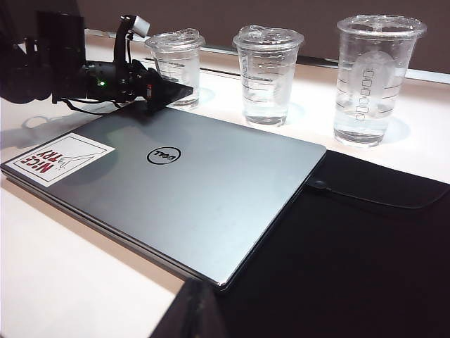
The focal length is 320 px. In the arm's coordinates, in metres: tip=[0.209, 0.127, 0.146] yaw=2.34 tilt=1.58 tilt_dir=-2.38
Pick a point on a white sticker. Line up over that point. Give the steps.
White sticker: pixel (49, 163)
Spot straight below the gripper: below the picture
Offset right in the picture ≈ -0.204 m
Offset up in the picture ≈ 0.256 m
Picture right, in the arm's axes = (cos(yaw), sin(yaw)) = (cos(2.34), sin(2.34)) = (-0.696, 0.718)
Picture up, in the arm's axes = (-sin(yaw), cos(yaw)) = (-0.718, -0.696)
Move = offset right * picture right + offset up * picture up = -0.204 * (-0.696, 0.718) + 0.256 * (-0.718, -0.696) = (-0.042, -0.325) m
Target = tip + move = (0.209, 0.127) + (-0.042, -0.325) = (0.167, -0.198) m
Distance to move = sqrt((-0.042)^2 + (-0.325)^2) = 0.328 m
Already lined up (within 0.02 m)? 0.328 >= 0.02, so no
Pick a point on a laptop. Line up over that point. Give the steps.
Laptop: pixel (190, 189)
Spot straight below the gripper: below the picture
Offset right in the picture ≈ -0.034 m
Offset up in the picture ≈ 0.200 m
Picture right, in the arm's axes = (cos(yaw), sin(yaw)) = (cos(2.34), sin(2.34)) = (-0.696, 0.718)
Picture up, in the arm's axes = (-sin(yaw), cos(yaw)) = (-0.718, -0.696)
Move = offset right * picture right + offset up * picture up = -0.034 * (-0.696, 0.718) + 0.200 * (-0.718, -0.696) = (-0.120, -0.164) m
Target = tip + move = (0.209, 0.127) + (-0.120, -0.164) = (0.089, -0.037) m
Distance to move = sqrt((-0.120)^2 + (-0.164)^2) = 0.203 m
Already lined up (within 0.02 m)? 0.203 >= 0.02, so no
